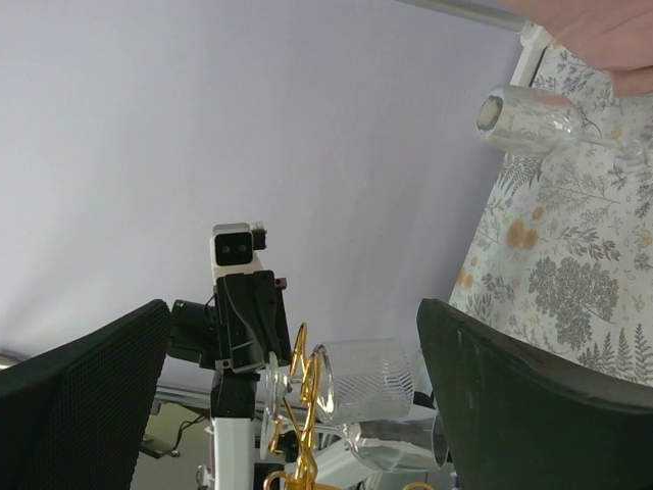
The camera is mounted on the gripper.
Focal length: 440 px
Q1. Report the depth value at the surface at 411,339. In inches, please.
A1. 37.4

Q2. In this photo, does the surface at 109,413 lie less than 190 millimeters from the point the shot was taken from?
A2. yes

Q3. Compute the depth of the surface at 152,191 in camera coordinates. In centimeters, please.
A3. 79.7

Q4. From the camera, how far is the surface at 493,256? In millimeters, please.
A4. 746

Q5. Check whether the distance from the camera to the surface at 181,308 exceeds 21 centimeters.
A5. yes

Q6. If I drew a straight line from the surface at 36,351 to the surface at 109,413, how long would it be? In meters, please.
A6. 1.004

